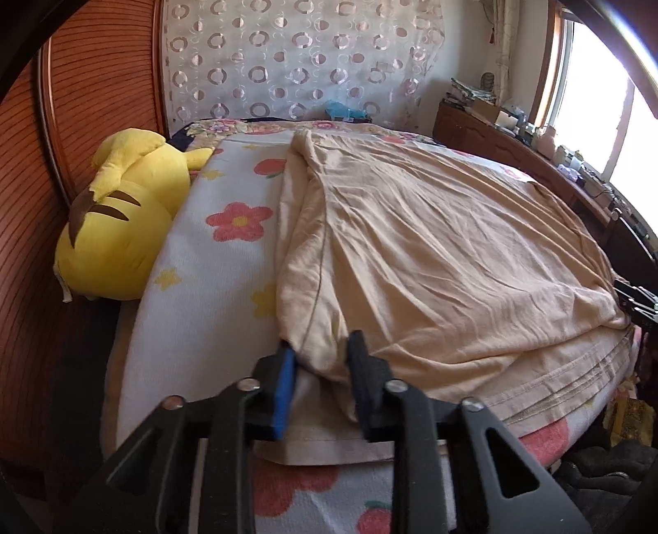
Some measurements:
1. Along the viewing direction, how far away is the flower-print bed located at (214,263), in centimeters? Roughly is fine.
15 centimeters
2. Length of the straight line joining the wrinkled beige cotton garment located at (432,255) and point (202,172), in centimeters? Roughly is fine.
24 centimeters
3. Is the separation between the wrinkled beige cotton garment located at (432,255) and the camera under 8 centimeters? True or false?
False
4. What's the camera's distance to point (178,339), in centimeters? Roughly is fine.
12 centimeters
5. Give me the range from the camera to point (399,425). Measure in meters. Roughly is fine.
0.06 meters
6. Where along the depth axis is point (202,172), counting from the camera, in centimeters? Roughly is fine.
24 centimeters
